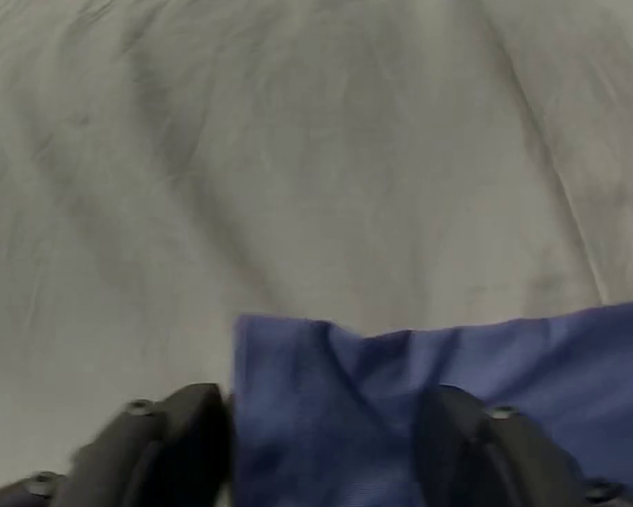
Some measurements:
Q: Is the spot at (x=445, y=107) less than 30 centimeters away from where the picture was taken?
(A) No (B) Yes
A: B
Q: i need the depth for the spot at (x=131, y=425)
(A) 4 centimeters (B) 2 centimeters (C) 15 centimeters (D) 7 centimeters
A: D
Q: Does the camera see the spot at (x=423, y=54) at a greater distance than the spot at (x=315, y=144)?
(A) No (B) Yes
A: B
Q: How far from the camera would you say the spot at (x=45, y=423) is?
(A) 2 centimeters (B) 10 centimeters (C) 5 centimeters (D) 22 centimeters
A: B
